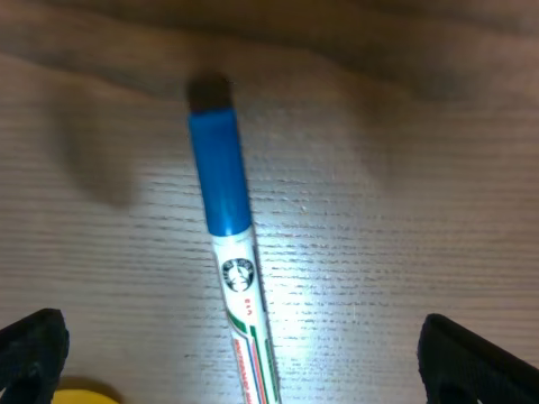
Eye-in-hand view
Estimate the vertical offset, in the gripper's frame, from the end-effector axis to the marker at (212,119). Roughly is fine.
Up: 2in.
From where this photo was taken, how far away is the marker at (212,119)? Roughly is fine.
About 4in.
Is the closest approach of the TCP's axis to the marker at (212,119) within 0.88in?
Nope.
